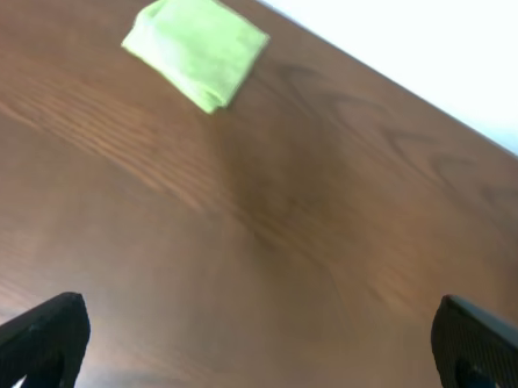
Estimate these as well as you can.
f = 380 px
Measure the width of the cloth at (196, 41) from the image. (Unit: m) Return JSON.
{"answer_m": 0.164}
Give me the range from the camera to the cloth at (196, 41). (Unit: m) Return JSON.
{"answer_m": 0.523}
